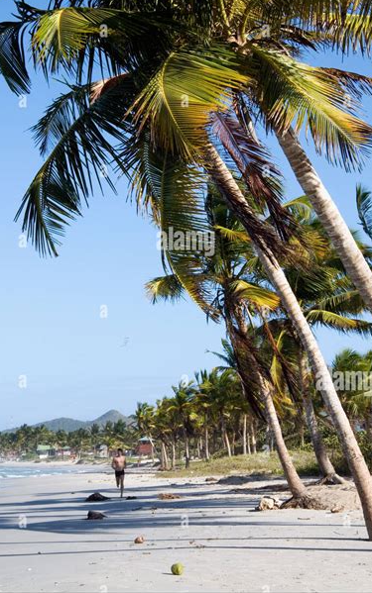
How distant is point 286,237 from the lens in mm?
10666

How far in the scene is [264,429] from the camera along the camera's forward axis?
6492 centimetres

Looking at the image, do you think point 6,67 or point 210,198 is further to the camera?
point 210,198

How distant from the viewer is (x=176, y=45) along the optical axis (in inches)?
403

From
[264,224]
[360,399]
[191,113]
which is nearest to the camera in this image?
[191,113]

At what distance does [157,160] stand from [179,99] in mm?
2405

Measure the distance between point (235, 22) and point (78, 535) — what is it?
34.7 feet

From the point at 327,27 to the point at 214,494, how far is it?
20822mm

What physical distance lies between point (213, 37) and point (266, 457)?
36120mm

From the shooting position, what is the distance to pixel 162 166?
1068 cm

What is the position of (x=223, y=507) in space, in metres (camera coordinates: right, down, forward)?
(1.09, 6.11, 20.13)

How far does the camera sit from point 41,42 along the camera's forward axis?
8369 mm

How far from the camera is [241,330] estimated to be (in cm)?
1396

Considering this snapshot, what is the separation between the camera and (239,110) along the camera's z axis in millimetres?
10989

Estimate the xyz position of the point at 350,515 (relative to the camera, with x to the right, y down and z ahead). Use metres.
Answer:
(3.60, 4.79, 15.21)

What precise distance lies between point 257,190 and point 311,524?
7.33m

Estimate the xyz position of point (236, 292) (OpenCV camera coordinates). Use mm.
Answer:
(1118, -91, 15144)

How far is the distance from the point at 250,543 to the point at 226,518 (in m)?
5.16

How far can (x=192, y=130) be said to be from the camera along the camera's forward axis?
328 inches

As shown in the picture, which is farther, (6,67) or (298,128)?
(6,67)

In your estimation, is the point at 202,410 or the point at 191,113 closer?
the point at 191,113

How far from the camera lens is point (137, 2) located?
1076cm

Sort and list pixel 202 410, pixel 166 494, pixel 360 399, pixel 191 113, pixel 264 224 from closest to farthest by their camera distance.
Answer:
pixel 191 113 → pixel 264 224 → pixel 166 494 → pixel 360 399 → pixel 202 410
